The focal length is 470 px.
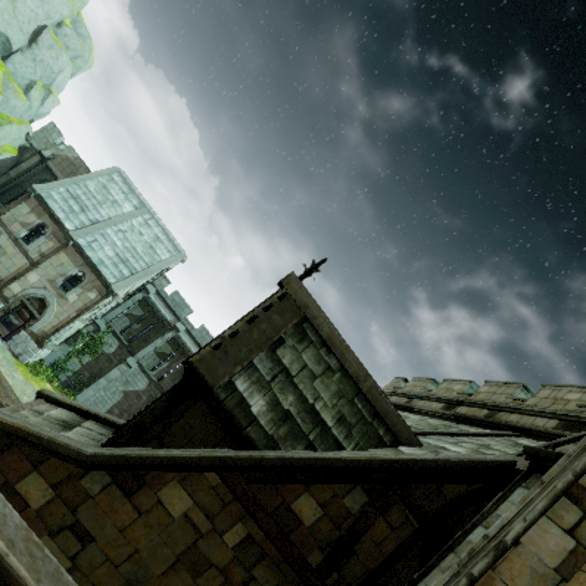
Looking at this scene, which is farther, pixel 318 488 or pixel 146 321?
pixel 146 321

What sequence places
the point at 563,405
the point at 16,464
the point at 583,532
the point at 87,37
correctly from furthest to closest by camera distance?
the point at 87,37 > the point at 563,405 > the point at 16,464 > the point at 583,532

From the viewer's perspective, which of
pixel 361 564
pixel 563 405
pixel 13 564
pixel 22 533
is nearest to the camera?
pixel 13 564

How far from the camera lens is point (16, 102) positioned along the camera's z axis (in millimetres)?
34342

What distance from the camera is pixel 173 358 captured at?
36360 mm

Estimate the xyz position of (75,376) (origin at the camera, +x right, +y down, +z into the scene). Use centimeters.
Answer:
(-1625, 634, 3407)

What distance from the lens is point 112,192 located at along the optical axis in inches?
1397

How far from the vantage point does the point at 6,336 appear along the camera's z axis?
29603mm

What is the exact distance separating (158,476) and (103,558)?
5.33 ft

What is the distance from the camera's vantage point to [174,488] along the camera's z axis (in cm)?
799

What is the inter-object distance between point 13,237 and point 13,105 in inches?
410

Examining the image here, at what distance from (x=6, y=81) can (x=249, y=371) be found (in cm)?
3461

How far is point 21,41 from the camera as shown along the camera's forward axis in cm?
3422

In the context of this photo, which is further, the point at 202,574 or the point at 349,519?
the point at 349,519

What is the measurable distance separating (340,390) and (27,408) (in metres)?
6.89

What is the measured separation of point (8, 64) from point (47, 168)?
7.03 meters

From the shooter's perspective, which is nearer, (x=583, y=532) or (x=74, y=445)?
(x=583, y=532)

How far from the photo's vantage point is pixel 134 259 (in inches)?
1330

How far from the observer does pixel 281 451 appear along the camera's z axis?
28.8 feet

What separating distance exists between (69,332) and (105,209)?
9.14 m

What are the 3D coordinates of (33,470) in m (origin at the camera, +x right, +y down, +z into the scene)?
(-4.39, 3.01, 7.51)

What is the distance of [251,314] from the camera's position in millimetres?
10052

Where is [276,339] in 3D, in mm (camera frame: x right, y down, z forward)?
(-387, 1059, 10172)
